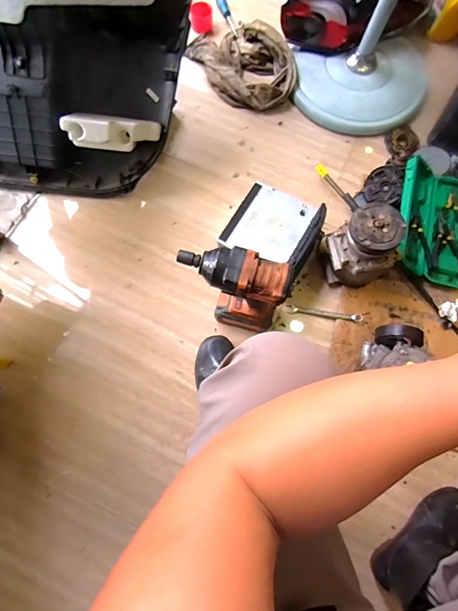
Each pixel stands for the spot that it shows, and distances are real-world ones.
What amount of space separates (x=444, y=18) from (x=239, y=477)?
1378mm

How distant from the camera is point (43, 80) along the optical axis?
0.76m

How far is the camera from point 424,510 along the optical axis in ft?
2.31

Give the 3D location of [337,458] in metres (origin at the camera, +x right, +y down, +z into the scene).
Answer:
(0.069, 0.098, 0.225)

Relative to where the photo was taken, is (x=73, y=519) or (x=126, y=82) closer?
(x=73, y=519)

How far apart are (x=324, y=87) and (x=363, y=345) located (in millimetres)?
716

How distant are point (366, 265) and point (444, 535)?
0.54 metres

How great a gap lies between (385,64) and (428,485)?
1.09 meters

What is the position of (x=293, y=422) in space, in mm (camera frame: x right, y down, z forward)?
(43, 79, 237)

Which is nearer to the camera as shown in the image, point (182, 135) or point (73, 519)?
point (73, 519)

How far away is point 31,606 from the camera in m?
0.64

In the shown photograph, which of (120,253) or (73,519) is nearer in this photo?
(73,519)

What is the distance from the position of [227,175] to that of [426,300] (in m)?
0.59

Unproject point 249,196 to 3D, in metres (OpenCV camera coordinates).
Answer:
(0.046, -0.246, 0.800)

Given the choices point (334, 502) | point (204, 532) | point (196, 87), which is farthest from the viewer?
point (196, 87)

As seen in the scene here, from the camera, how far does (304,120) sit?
0.99 meters

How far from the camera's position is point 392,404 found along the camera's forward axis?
241 mm

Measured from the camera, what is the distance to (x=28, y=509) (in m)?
0.70

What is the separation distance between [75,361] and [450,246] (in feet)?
3.07

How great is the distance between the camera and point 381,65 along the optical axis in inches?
39.03

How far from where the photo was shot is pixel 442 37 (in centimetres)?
107.9

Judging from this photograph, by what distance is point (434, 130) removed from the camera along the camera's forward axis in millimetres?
957

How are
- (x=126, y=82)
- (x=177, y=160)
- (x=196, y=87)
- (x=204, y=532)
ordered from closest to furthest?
1. (x=204, y=532)
2. (x=126, y=82)
3. (x=177, y=160)
4. (x=196, y=87)
